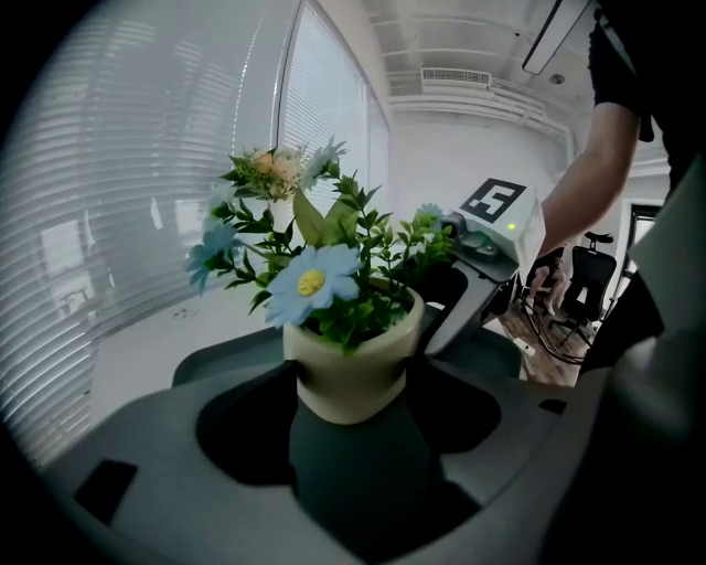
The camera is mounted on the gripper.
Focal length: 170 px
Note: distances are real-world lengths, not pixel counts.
[INFO] distance point x=399, y=142 to point x=215, y=295: 298.4cm
[INFO] true distance point x=413, y=198 to point x=289, y=172: 248.0cm
[INFO] point x=413, y=198 depth from viewpoint: 230.4cm
